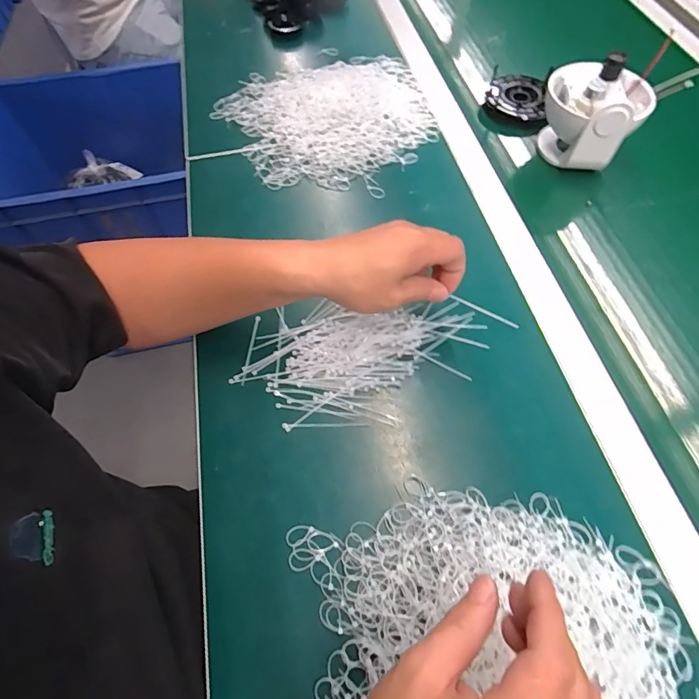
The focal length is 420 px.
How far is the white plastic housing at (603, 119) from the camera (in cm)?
52.5
